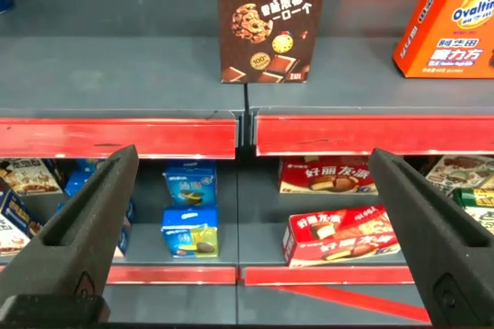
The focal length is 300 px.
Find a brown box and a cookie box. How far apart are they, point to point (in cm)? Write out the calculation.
Brown box: at (267, 27), depth ~ 24.9 cm
Cookie box: at (189, 223), depth ~ 50.8 cm
Offset across the image ~ 23.7 cm
Depth offset = 50.8 - 24.9 = 25.9 cm
Distance = sqrt(offset across the image**2 + depth offset**2) = sqrt(23.7**2 + 25.9**2) = 35.1 cm
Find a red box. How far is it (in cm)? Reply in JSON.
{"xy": [342, 234], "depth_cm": 52.9}
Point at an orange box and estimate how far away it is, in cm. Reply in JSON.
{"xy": [465, 40], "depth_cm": 27.2}
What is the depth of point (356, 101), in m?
0.279
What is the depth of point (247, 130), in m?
0.277
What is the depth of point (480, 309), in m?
0.069
